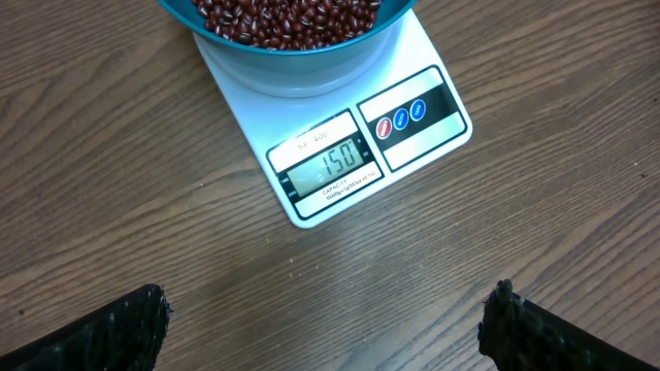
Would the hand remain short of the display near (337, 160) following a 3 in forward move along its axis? yep
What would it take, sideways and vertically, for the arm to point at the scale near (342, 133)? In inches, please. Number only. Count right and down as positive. [0.3, -0.1]
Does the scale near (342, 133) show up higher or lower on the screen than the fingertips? higher
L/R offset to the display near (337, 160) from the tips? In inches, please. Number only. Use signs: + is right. 0.2
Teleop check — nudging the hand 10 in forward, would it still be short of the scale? nope
